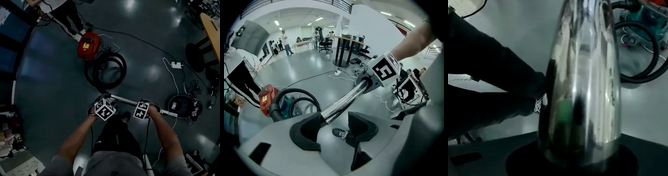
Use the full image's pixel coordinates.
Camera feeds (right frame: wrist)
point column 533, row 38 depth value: 87.4 cm.
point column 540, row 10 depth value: 95.0 cm.
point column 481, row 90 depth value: 95.6 cm.
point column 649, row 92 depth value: 51.5 cm.
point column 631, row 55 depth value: 59.2 cm.
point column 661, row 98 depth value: 47.7 cm.
